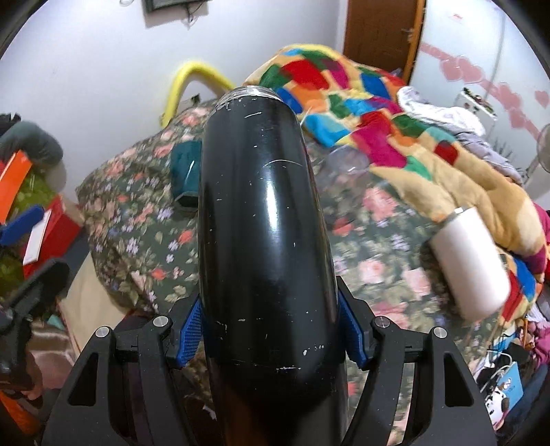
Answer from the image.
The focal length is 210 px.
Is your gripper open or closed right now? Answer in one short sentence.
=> My gripper is partly open, with its jaws on either side of the dark bottle.
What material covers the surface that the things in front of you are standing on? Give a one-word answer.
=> Fabric
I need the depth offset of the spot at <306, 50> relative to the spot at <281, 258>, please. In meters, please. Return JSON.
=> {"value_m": 0.557}
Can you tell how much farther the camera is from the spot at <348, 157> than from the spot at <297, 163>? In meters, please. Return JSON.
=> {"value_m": 0.126}
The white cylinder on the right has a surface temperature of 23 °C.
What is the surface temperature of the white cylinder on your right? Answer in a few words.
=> 23 °C
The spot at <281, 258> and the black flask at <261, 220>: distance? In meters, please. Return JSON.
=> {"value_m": 0.016}
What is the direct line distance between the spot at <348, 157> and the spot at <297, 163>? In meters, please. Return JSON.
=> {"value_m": 0.155}
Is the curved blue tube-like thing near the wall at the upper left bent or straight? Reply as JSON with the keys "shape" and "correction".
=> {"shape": "bent", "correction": "The curved thing near the wall is yellow, not blue."}
